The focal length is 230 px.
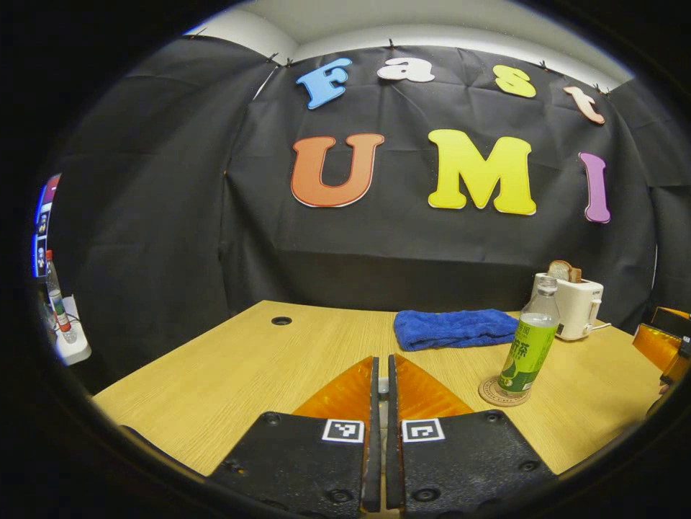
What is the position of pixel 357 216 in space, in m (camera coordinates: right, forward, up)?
(0.032, 0.639, 0.137)

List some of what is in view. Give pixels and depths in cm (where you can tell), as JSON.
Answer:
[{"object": "clear water bottle", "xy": [530, 346]}, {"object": "round coaster", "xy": [502, 393], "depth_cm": 21.8}, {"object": "wooden table", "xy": [244, 375], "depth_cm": 30.4}]

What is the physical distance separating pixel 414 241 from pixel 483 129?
0.470 metres

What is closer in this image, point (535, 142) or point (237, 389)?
point (237, 389)

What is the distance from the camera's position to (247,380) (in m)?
0.294

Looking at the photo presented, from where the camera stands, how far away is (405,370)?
0.116m

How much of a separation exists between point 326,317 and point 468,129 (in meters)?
0.755

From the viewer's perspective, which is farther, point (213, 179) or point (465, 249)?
point (213, 179)

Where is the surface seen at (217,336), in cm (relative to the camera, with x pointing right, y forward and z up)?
(-29.3, 42.9, -18.7)

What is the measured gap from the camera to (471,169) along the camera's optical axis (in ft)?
1.747

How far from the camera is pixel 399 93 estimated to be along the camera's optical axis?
0.582 metres

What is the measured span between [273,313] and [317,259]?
0.714ft

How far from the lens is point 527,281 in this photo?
50.5 centimetres

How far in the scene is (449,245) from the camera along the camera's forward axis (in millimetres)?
568

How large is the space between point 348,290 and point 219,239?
1.648 ft

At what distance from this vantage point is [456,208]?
559 mm

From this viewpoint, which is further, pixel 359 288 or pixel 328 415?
pixel 359 288

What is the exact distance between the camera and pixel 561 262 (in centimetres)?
37.7
